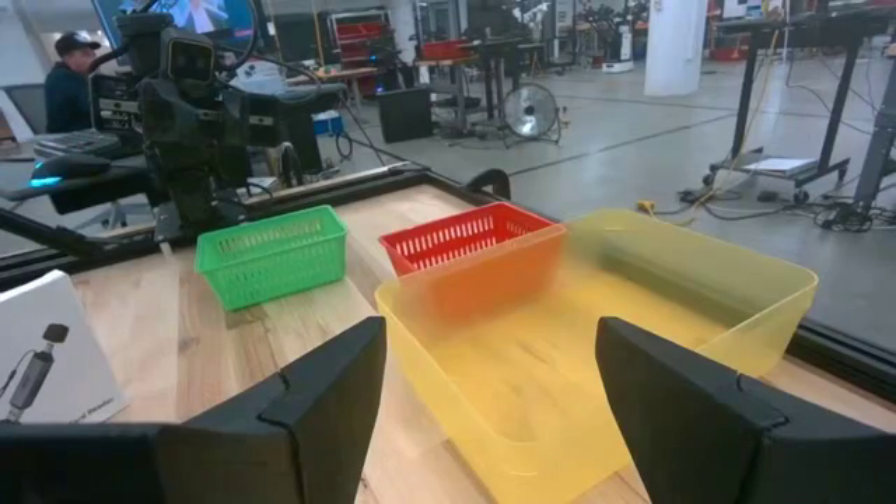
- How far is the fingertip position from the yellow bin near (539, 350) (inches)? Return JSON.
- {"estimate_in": 10.5}
